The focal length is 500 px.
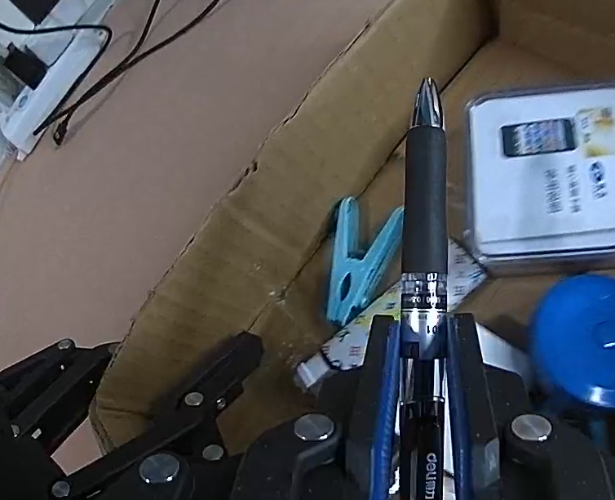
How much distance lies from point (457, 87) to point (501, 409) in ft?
0.579

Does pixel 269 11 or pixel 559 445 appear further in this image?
pixel 269 11

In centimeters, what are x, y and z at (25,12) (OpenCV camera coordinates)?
(-27.1, -19.9, 37.2)

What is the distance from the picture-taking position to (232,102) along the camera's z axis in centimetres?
29.7

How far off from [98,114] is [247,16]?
0.478ft

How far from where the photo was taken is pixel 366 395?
0.088 metres

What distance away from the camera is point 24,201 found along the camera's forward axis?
0.390 metres

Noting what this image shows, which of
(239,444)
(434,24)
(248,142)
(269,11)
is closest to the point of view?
(434,24)

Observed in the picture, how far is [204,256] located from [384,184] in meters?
0.087

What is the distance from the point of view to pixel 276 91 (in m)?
0.281

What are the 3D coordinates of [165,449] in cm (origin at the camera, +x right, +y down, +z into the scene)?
(-5.1, 6.8, 16.1)

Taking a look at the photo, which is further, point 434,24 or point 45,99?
point 45,99

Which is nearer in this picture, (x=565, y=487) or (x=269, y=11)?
(x=565, y=487)

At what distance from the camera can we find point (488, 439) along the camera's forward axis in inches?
2.84

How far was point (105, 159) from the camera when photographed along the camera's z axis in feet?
1.128

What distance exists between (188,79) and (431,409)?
0.946ft

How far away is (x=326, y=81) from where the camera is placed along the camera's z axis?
18.3 centimetres

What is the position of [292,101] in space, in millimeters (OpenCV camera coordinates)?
(-10, -81, 272)

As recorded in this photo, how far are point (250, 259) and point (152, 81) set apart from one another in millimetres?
209

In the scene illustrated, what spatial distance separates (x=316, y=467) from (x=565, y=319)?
0.350 feet

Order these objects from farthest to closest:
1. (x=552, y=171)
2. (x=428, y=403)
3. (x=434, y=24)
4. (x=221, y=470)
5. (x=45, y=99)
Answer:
(x=45, y=99) > (x=434, y=24) > (x=552, y=171) > (x=428, y=403) > (x=221, y=470)

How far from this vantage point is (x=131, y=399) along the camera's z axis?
204mm

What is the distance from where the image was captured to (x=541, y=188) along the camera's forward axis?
15.9cm
